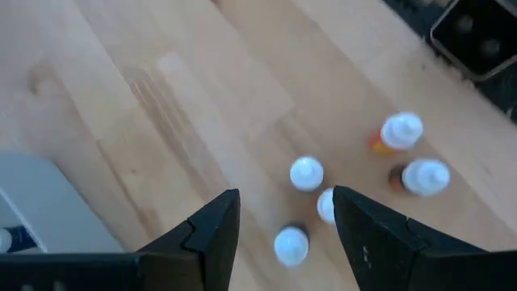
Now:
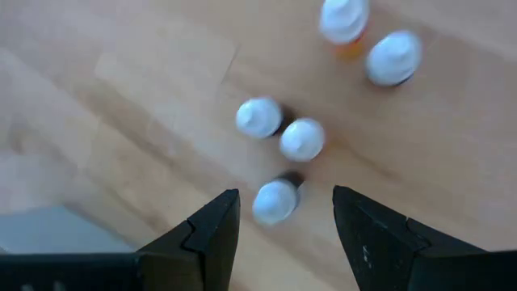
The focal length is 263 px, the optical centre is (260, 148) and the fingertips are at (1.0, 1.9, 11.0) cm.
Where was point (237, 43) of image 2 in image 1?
[298, 103]
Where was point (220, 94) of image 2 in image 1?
[265, 135]
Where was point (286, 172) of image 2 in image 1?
[297, 222]
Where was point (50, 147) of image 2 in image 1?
[68, 103]
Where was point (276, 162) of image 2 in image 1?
[292, 210]
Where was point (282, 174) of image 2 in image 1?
[294, 222]
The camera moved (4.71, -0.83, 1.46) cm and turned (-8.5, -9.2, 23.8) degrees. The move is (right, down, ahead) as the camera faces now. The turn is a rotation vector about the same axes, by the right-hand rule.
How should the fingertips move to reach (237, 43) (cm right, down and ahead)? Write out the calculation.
Match in image 1: (298, 103)
Lens distortion: small
With the camera's turn undone = (298, 103) rotated by (8.5, 9.2, -23.8) degrees = (312, 39)
Shift in x = 312 − 237 = 75 px
Pixels from centre = 312 − 260 = 52 px
Depth = (focal length × move right − pixels from centre × move ahead) / shift = (263 × 4.71 − 52 × 1.46) / 75 = (1238.73 − 75.92) / 75 = 1162.81 / 75 = 15.5 cm
Right of the camera = (x − centre x) × depth / focal length = (237 − 260) × 15.5 / 263 = -1.4 cm
Down from the camera = (y − centre y) × depth / focal length = (43 − 148) × 15.5 / 263 = -6.2 cm
From the fingertips = (right, down, depth) − fingertips = (-1.4, -6.2, 15.5) − (1.0, 1.9, 11.0) = (-2.4, -8.1, 4.5) cm
Would closing now pinch that exact spot? no
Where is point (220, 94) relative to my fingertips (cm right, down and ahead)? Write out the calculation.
Match in image 1: (265, 135)
Lens distortion: small
With the camera's turn undone = (265, 135) rotated by (8.5, 9.2, -23.8) degrees = (293, 86)
Shift in x = 293 − 220 = 73 px
Pixels from centre = 293 − 260 = 33 px
Depth = (focal length × move right − pixels from centre × move ahead) / shift = (263 × 4.71 − 33 × 1.46) / 73 = (1238.73 − 48.18) / 73 = 1190.55 / 73 = 16.3 cm
Right of the camera = (x − centre x) × depth / focal length = (220 − 260) × 16.3 / 263 = -2.5 cm
Down from the camera = (y − centre y) × depth / focal length = (94 − 148) × 16.3 / 263 = -3.3 cm
From the fingertips = (right, down, depth) − fingertips = (-2.5, -3.3, 16.3) − (1.0, 1.9, 11.0) = (-3.5, -5.2, 5.3) cm
Would closing now pinch that exact spot? no
